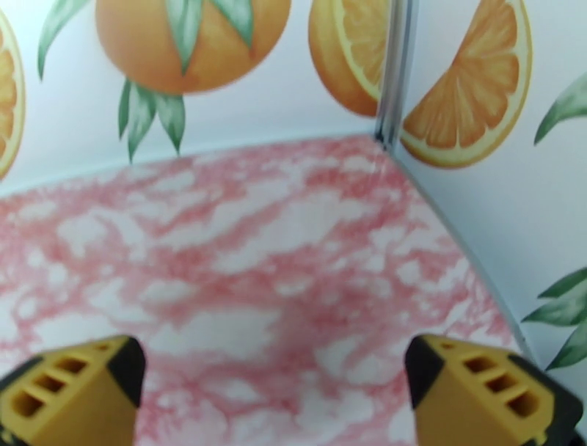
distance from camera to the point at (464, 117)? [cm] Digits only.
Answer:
32.0
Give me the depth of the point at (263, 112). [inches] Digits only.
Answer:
17.5
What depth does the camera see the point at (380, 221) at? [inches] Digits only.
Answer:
12.7
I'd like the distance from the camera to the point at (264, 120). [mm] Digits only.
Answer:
453
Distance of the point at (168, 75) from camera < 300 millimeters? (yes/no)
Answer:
no
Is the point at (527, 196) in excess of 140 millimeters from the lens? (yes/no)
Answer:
yes
